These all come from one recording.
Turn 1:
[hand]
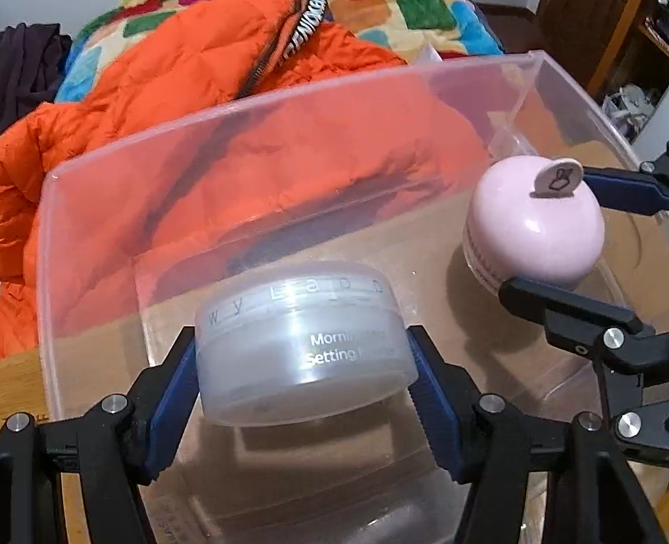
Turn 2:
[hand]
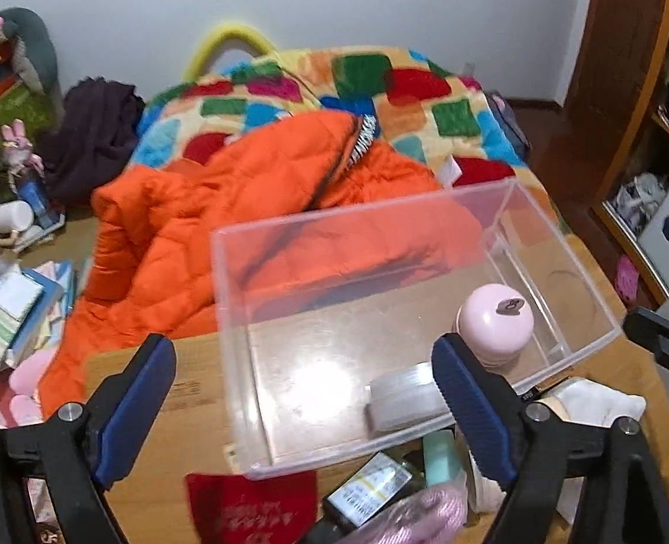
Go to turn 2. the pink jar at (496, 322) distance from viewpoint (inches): 9.3
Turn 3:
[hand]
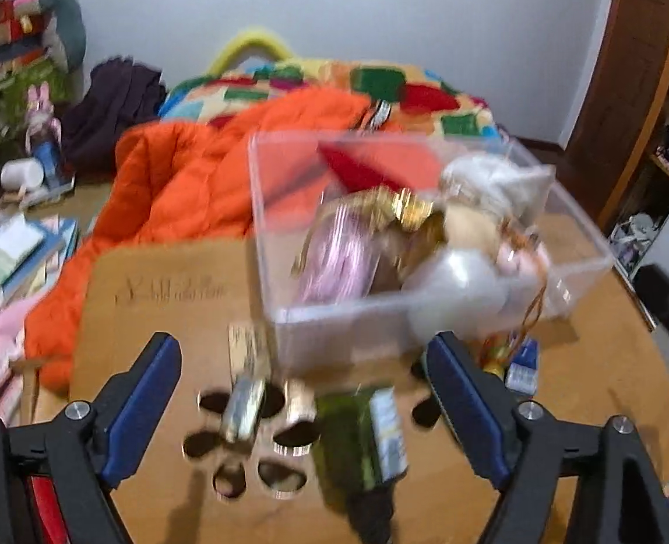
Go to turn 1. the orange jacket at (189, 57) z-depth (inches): 7.8
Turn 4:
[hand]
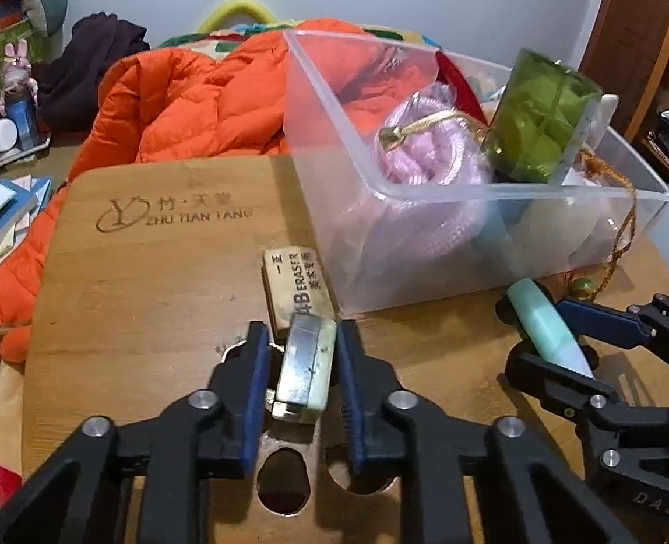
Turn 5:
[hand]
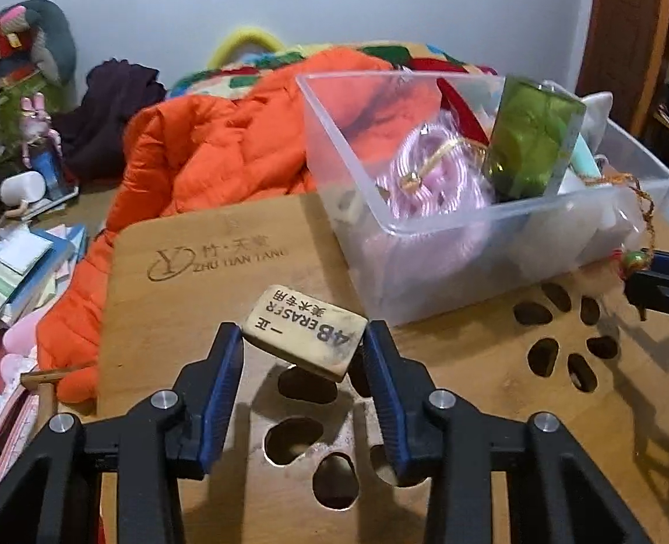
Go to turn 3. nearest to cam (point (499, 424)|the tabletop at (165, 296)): point (499, 424)
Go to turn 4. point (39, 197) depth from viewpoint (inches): 19.0
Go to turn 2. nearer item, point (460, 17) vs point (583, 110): point (460, 17)
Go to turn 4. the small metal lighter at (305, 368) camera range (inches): 4.4
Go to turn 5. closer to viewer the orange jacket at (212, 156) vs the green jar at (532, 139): green jar
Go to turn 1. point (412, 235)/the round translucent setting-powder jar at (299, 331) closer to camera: round translucent setting-powder jar at (299, 331)
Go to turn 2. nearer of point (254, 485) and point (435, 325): point (254, 485)
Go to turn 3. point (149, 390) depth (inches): 3.2
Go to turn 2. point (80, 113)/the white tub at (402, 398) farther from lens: point (80, 113)
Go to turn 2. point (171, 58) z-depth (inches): 52.0
